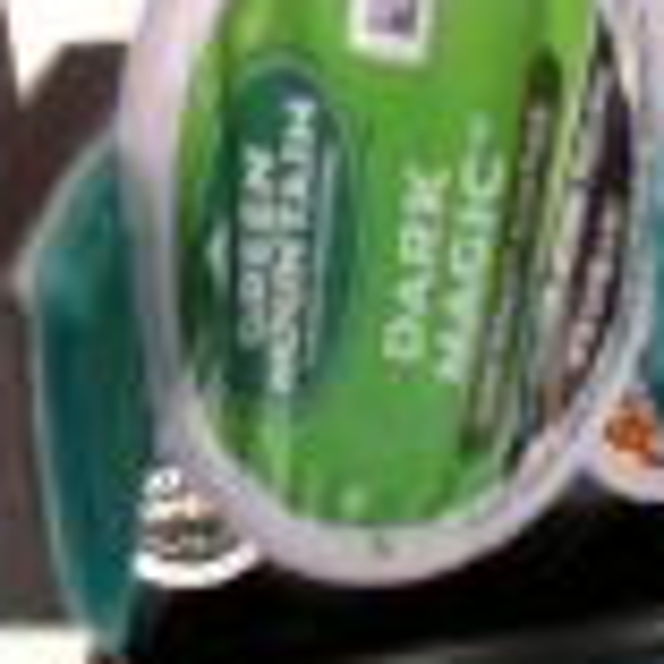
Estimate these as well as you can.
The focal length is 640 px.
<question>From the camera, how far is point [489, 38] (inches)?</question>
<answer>It's 3.0 in away.</answer>
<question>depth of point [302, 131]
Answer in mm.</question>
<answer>Its depth is about 79 mm.</answer>
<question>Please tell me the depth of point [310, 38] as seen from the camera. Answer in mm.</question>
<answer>It's 74 mm away.</answer>
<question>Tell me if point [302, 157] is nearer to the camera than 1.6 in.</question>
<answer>No.</answer>
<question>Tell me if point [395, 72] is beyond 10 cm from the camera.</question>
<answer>No.</answer>
